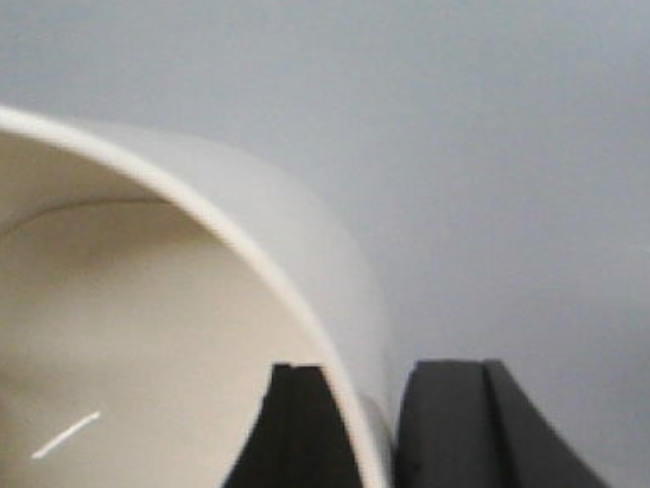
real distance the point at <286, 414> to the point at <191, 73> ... 133.8 centimetres.
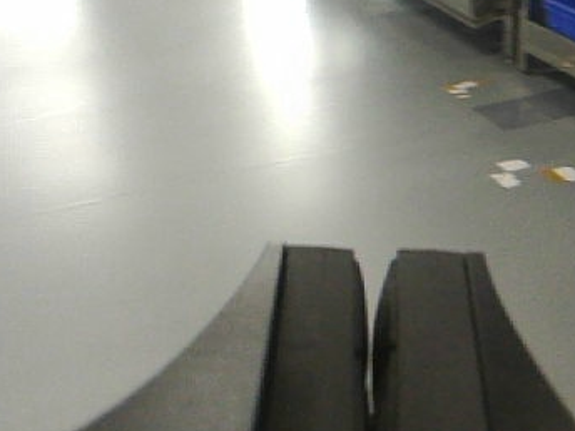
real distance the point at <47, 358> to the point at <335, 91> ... 129.0 centimetres.
